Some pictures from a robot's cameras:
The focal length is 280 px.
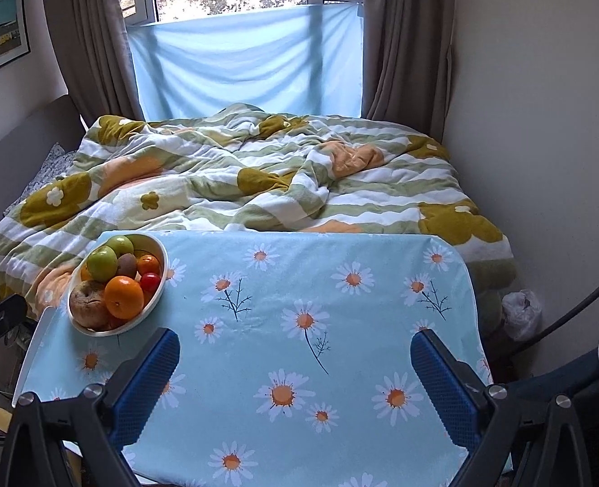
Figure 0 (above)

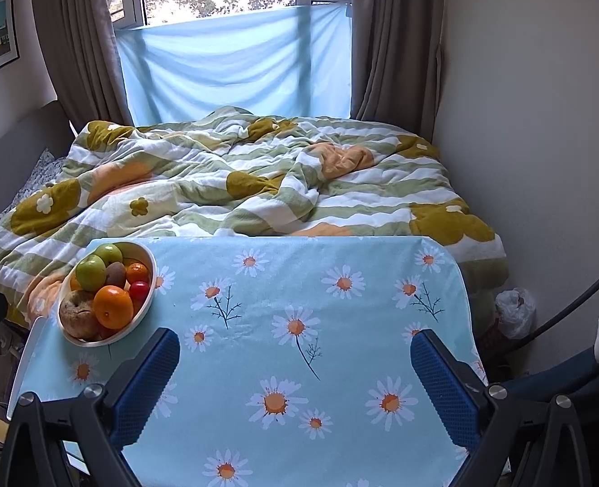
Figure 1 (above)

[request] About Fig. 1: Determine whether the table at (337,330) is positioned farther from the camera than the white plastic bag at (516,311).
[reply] No.
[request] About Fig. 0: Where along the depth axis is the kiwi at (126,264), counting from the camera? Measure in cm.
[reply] Roughly 36.3 cm.
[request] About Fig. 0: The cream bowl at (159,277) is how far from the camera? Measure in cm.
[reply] Roughly 37.3 cm.
